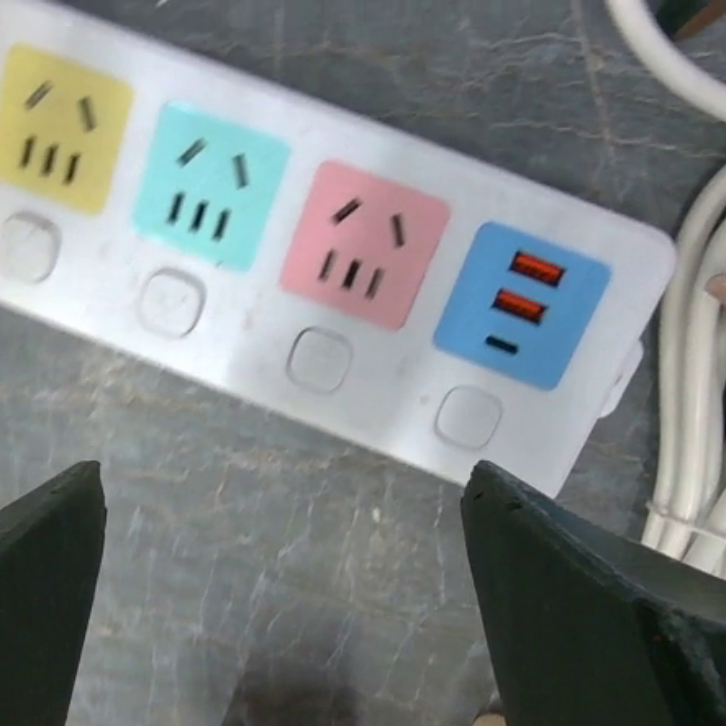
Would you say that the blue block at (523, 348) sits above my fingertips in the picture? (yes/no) Yes.
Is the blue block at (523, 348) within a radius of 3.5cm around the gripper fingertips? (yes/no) No.
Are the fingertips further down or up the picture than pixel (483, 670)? Up.
